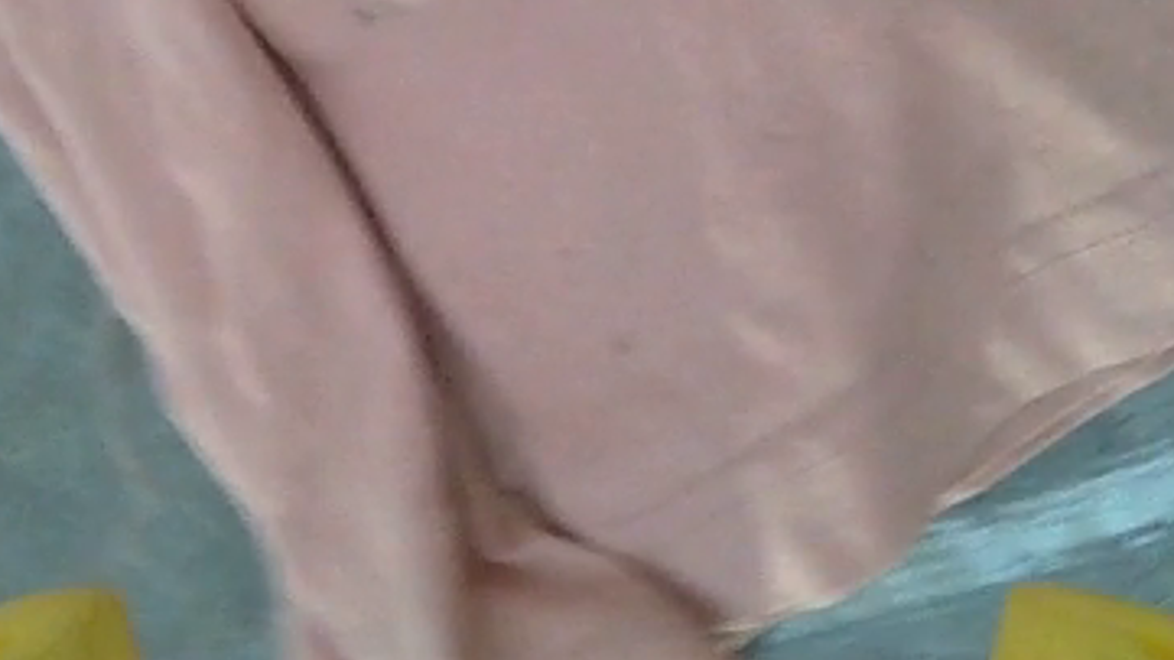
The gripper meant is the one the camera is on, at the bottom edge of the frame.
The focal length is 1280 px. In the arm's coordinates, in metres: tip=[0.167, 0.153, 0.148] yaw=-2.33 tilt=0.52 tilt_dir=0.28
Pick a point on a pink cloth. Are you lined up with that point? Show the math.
Pink cloth: at (619, 128)
Going straight down, the gripper lands at: (914, 237)
Gap right in the picture: about -0.053 m
Gap up in the picture: about 0.014 m
Picture right, in the arm's axes = (cos(yaw), sin(yaw)) = (cos(-2.33), sin(-2.33)) = (-0.688, -0.725)
Picture up, in the arm's axes = (-sin(yaw), cos(yaw)) = (0.725, -0.688)
Move = gap right * picture right + gap up * picture up = -0.053 * (-0.688, -0.725) + 0.014 * (0.725, -0.688) = (0.047, 0.029) m
Goal = tip + move = (0.167, 0.153) + (0.047, 0.029) = (0.214, 0.182) m
Length of the move = sqrt(0.047^2 + 0.029^2) = 0.055 m
Lined up (within 0.02 m)? 0.055 >= 0.02, so no
